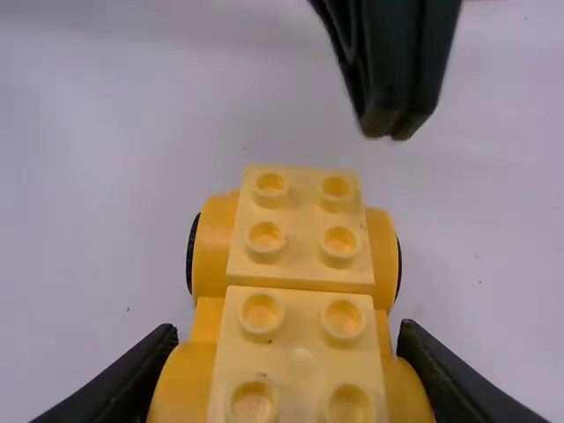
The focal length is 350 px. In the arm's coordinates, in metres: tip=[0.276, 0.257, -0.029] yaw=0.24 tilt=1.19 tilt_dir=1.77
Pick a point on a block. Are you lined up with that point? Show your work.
Block: at (298, 354)
Spot straight below the gripper: (285, 342)
Error right in the picture ≈ 0.000 m
Error up in the picture ≈ -0.013 m
Picture right, in the arm's axes = (cos(yaw), sin(yaw)) = (cos(0.24), sin(0.24)) = (0.971, 0.238)
Picture up, in the arm's axes = (-sin(yaw), cos(yaw)) = (-0.238, 0.971)
Move = error right × picture right + error up × picture up = 0.000 × (0.971, 0.238) + (-0.013) × (-0.238, 0.971) = (0.003, -0.013) m
New position = tip + move = (0.276, 0.257) + (0.003, -0.013) = (0.279, 0.244) m
Length of the move = √(0.003² + (-0.013)²) = 0.013 m
Lined up (within 0.02 m)? 0.013 < 0.02, so yes
